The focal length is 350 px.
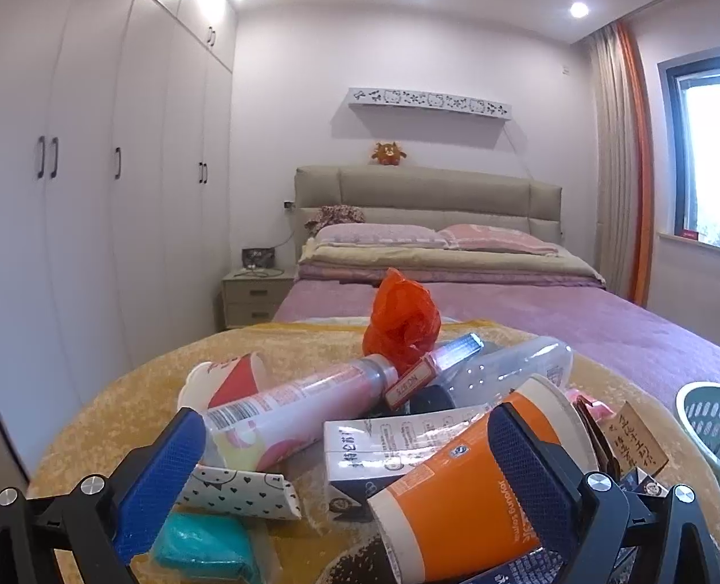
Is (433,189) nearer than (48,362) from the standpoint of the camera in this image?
No

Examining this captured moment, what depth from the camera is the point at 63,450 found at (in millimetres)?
188

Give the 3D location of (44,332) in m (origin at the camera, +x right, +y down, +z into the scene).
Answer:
(-0.900, 0.102, 0.701)

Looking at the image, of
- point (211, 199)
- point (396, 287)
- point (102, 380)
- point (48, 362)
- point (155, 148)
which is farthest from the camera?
point (211, 199)

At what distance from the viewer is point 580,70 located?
2136mm

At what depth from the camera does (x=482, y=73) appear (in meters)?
2.17

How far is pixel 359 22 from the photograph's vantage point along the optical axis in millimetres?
2065

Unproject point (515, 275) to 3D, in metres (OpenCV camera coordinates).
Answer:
(0.794, -0.090, 1.681)

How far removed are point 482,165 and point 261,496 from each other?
260.4 centimetres

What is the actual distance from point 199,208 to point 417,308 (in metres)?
1.92

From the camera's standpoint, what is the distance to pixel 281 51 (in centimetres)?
211.0

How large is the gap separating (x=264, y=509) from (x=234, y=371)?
0.13 meters

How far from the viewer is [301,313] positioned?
1.16 meters

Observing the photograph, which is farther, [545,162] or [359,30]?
[545,162]

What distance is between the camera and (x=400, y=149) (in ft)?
7.56

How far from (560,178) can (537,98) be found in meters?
0.67

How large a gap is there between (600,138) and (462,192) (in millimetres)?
1401

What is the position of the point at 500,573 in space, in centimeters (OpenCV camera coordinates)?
(5.3, 10.2, 9.1)

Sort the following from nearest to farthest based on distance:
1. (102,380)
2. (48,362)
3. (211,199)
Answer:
(48,362) < (102,380) < (211,199)

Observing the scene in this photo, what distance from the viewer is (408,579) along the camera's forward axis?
4.51 inches

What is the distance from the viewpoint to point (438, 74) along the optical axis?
217.1cm

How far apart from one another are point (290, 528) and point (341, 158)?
2.40m

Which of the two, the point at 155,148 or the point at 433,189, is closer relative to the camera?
the point at 155,148
